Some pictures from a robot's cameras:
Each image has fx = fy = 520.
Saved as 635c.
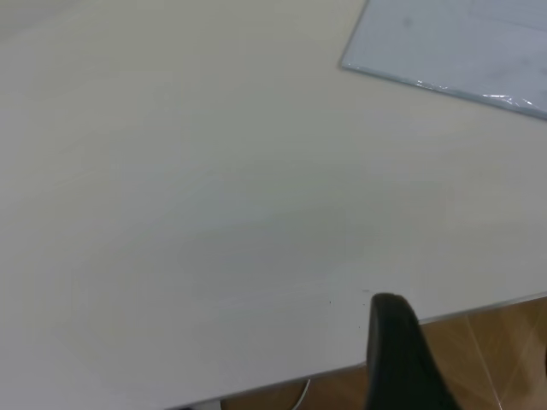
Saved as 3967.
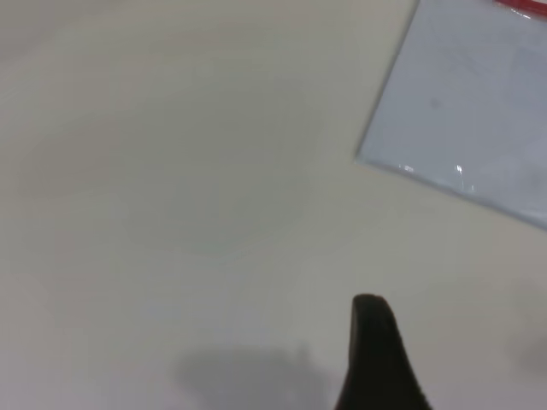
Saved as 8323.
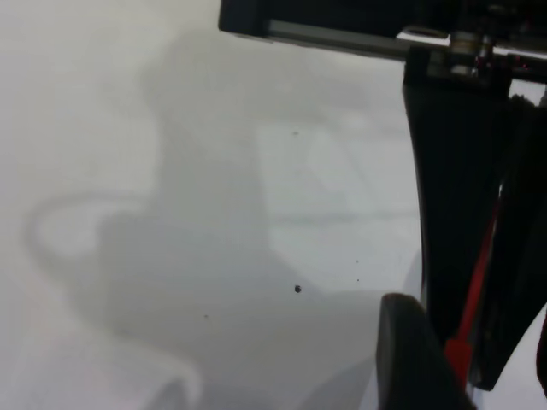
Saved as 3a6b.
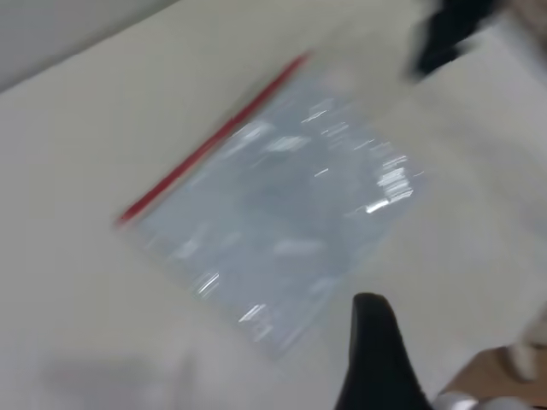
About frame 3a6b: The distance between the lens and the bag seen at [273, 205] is 61.3 cm.
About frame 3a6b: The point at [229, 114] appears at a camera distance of 63.1 cm.
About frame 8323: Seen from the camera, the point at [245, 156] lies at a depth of 32.1 cm.
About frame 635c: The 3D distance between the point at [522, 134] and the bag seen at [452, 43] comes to 12.8 cm.
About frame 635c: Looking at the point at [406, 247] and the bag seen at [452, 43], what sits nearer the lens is the point at [406, 247].
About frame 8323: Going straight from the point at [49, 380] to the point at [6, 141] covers 12.3 cm.
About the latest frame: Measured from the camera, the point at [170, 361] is 53.5 cm away.
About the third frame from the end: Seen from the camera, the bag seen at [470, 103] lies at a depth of 51.1 cm.
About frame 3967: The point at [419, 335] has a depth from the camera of 45.1 cm.
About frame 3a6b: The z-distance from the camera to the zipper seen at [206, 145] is 60.7 cm.
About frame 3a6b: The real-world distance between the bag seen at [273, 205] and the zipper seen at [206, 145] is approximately 10.6 cm.
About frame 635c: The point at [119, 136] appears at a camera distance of 54.0 cm.
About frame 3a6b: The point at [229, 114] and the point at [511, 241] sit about 39.5 cm from each other.
